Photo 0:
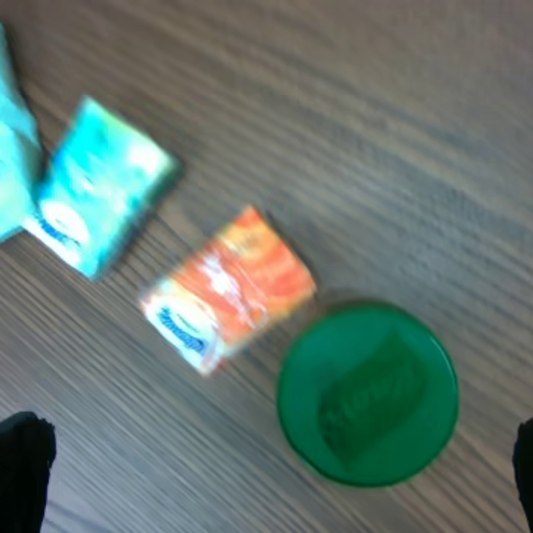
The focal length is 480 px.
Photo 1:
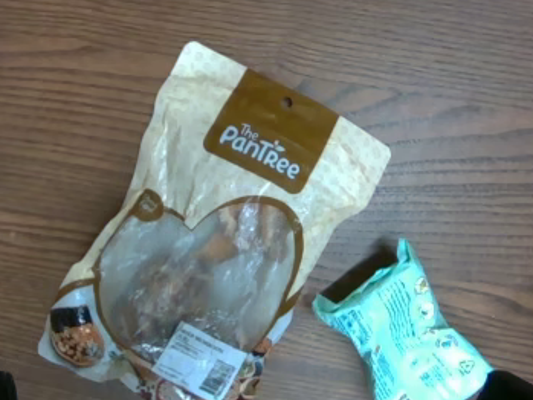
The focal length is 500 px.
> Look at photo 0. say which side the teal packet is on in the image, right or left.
left
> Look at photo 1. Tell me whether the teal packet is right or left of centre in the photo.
right
